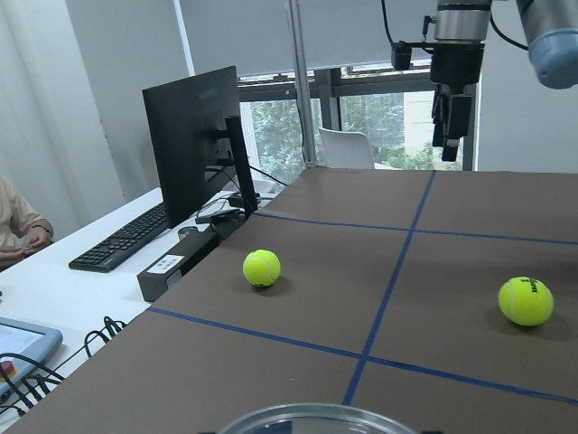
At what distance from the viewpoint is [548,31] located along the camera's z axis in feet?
1.797

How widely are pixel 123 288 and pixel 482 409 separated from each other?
84.1 centimetres

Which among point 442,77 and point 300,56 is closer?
point 442,77

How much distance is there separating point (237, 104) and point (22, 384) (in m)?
0.814

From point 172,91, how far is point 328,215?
0.468m

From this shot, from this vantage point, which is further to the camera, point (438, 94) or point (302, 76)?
point (302, 76)

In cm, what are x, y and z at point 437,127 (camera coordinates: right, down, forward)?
(23.9, -14.6, 67.5)

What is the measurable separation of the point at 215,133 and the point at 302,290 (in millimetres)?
501

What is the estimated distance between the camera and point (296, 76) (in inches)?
51.97

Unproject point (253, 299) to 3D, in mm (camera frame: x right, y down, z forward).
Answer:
(-64, 145, 750)

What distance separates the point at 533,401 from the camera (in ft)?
1.583

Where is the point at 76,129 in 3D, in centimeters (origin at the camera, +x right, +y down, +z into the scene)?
(-103.7, -43.4, 204.1)

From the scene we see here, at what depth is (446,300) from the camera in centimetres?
68.0

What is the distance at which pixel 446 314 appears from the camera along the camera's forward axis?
64.9 cm

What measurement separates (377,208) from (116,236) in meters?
0.750

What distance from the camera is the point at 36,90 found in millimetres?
2034

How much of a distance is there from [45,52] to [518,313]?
2172mm

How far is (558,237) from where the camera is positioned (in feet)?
2.703

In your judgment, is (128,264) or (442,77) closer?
(442,77)

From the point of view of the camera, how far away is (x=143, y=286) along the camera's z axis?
0.936 m

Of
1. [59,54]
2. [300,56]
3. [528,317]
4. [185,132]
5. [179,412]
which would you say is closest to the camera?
[179,412]

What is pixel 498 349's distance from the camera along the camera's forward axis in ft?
1.861

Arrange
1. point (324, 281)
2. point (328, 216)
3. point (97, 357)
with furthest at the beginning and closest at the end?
1. point (328, 216)
2. point (324, 281)
3. point (97, 357)
